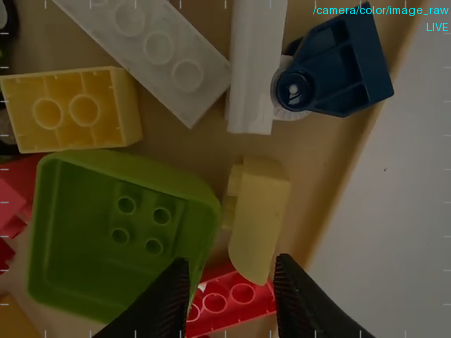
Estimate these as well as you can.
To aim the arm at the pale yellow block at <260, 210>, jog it 0.4 inches to the right and 0.4 inches up.
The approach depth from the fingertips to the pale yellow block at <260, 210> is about 0.8 inches.
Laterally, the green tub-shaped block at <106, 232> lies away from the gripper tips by 2.3 inches to the left.
